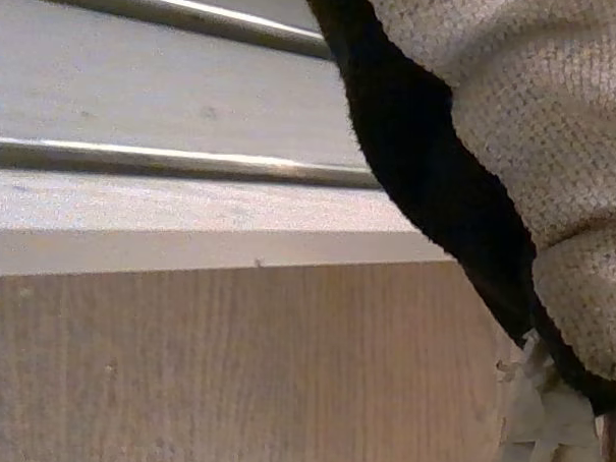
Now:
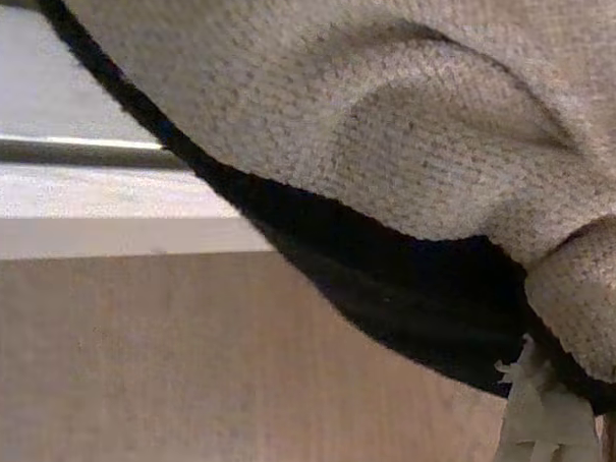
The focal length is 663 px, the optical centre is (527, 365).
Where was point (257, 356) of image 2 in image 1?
[311, 368]
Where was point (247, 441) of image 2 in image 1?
[298, 452]
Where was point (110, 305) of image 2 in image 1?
[179, 316]
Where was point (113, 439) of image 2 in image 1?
[175, 451]
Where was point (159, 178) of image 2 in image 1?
[265, 193]
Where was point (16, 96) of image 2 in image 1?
[147, 110]
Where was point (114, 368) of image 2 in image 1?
[180, 380]
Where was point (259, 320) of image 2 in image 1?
[315, 331]
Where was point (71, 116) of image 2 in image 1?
[193, 131]
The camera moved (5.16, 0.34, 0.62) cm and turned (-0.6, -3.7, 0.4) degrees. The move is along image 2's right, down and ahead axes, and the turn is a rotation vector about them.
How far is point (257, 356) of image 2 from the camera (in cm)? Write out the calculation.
In image 1: (311, 368)
Lens distortion: small
Without the rotation = (311, 368) rotated by (0.6, 3.7, -0.4) degrees = (357, 362)
Disparity in x = 357 - 257 = 100 px
Pixels from centre = 357 - 527 = -170 px
Depth = (focal length * move right - pixels from centre * move ahead) / disparity = (663 * 5.16 - (-170) * 0.62) / 100 = (3421.08 - (-105.4)) / 100 = 3526.48 / 100 = 35.3 cm
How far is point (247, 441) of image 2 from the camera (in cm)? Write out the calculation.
In image 1: (298, 452)
Lens distortion: small
Without the rotation = (298, 452) rotated by (0.6, 3.7, -0.4) degrees = (346, 445)
Disparity in x = 346 - 247 = 99 px
Pixels from centre = 346 - 527 = -181 px
Depth = (focal length * move right - pixels from centre * move ahead) / disparity = (663 * 5.16 - (-181) * 0.62) / 99 = (3421.08 - (-112.22)) / 99 = 3533.3 / 99 = 35.7 cm
